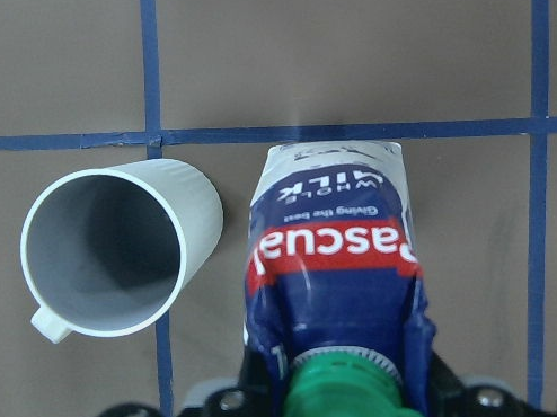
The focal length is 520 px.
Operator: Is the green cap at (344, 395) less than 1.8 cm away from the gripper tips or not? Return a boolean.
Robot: false
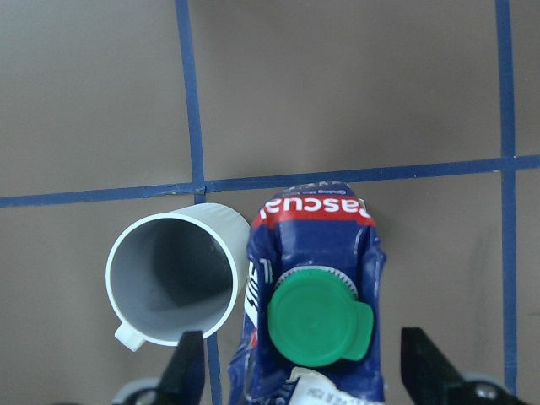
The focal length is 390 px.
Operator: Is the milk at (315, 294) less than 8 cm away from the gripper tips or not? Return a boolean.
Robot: true
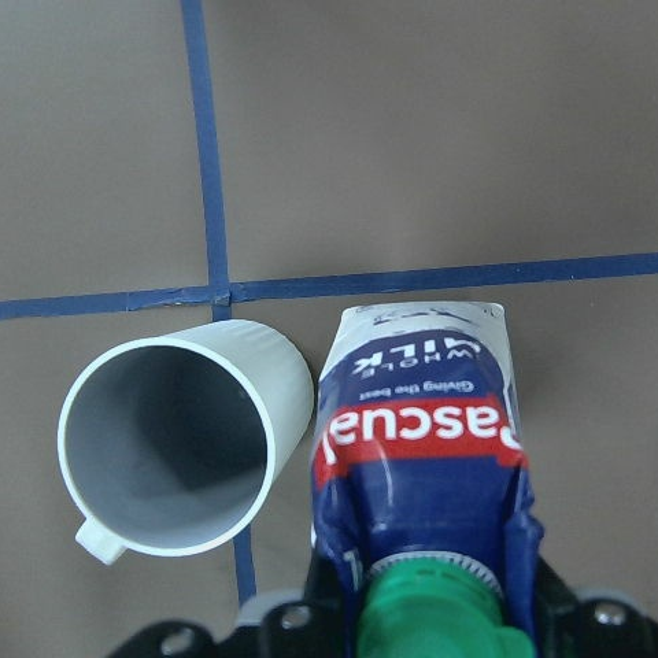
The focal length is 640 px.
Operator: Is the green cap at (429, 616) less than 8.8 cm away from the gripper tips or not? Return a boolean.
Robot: true
